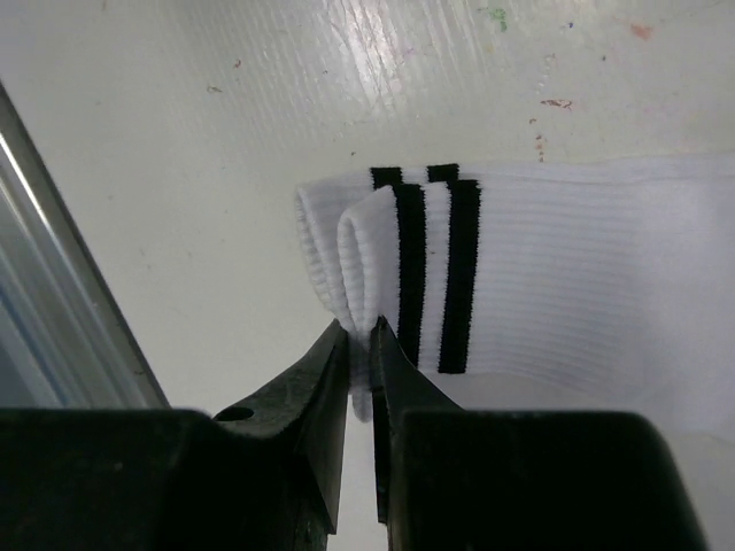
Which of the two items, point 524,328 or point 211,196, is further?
point 211,196

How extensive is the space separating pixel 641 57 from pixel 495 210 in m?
0.059

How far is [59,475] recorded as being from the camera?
31mm

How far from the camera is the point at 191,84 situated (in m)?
0.177

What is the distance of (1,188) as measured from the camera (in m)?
0.231

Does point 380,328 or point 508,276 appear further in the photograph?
point 508,276

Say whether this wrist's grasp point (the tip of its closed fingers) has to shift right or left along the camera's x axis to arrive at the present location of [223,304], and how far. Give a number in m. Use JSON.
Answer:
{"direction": "left", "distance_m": 0.066}

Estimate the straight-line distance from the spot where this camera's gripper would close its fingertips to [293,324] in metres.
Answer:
0.059

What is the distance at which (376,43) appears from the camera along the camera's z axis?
0.489 feet

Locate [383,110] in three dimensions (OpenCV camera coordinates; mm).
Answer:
(2, -56, 156)

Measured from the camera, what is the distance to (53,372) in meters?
0.266

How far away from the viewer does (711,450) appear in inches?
6.12

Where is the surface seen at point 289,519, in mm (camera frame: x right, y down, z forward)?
(-13, 37, 66)

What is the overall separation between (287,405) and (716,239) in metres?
0.134

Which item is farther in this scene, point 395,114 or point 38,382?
point 38,382

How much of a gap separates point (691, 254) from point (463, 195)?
7.2 centimetres

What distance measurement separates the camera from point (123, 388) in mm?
252

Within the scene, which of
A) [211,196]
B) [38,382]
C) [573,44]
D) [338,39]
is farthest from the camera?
[38,382]

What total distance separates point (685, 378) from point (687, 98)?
8.9 cm

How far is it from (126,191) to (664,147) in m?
0.213

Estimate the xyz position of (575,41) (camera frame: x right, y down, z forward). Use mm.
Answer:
(58, -68, 131)

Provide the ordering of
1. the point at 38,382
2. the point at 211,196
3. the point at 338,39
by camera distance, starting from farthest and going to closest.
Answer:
the point at 38,382 → the point at 211,196 → the point at 338,39

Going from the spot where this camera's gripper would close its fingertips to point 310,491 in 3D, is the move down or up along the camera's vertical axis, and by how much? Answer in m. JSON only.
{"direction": "down", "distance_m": 0.019}

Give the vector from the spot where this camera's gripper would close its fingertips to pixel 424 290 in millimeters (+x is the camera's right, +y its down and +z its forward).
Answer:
(22, -12, 10)

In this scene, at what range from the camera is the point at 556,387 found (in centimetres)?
16.8

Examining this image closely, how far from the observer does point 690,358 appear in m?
0.147

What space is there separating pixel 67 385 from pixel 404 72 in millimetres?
263
